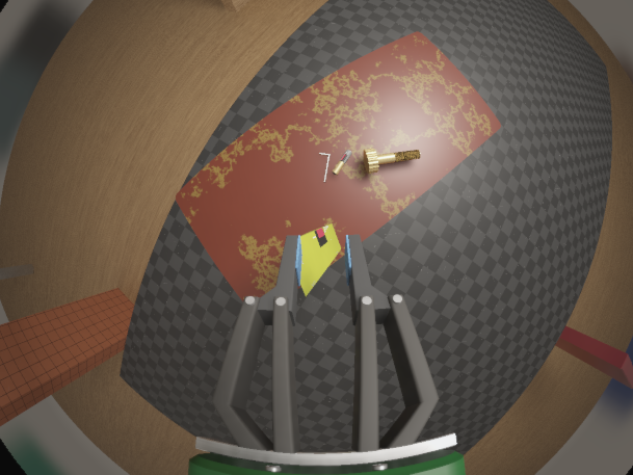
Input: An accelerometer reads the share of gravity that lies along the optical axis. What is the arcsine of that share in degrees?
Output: 85
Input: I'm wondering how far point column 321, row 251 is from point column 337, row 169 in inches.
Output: 6.1
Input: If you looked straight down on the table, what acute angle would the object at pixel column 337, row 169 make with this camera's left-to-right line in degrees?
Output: 57
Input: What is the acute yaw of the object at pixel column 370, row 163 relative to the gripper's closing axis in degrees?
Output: 10
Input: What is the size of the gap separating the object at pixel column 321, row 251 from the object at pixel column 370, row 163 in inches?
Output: 3.8
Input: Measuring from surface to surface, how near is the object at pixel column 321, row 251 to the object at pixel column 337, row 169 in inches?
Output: 3.0
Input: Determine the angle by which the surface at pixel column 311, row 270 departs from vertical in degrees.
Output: 10
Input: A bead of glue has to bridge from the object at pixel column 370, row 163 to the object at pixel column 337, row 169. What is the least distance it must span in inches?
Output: 0.7
